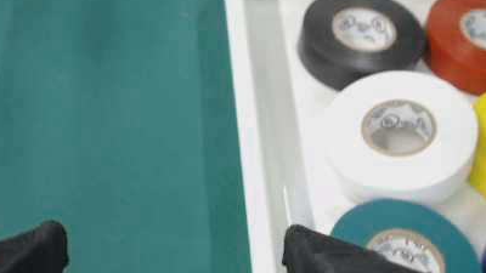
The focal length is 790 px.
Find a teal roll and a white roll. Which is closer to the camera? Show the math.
Teal roll: at (407, 232), depth ≈ 36.9 cm
White roll: at (401, 131), depth ≈ 41.8 cm
Comparison: 36.9 < 41.8
Closer: teal roll
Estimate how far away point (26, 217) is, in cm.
38.6
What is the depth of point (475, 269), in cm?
36.1
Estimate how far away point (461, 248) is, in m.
0.366
